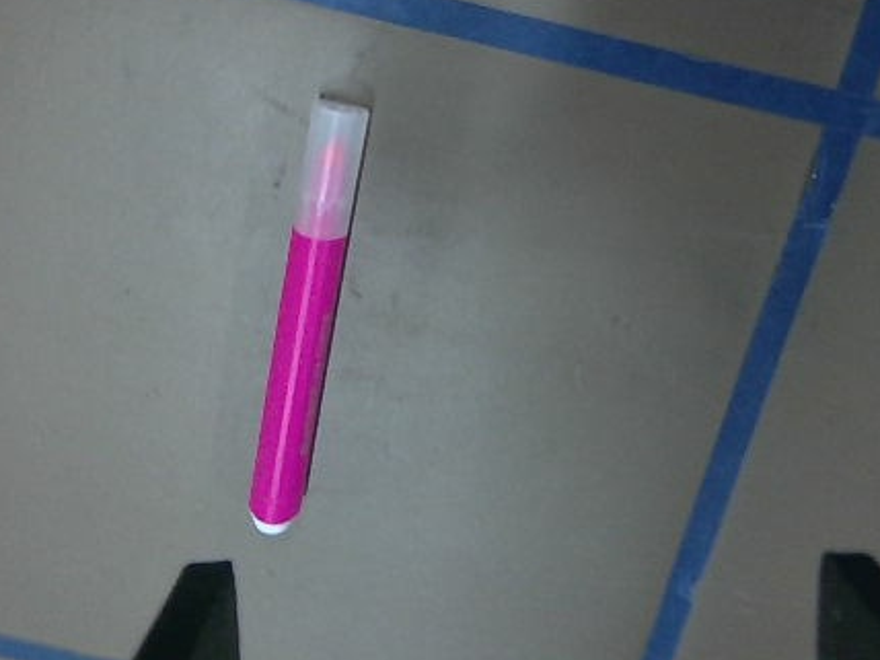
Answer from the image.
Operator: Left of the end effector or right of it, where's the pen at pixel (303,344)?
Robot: left
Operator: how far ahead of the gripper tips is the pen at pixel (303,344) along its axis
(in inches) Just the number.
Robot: 4.4
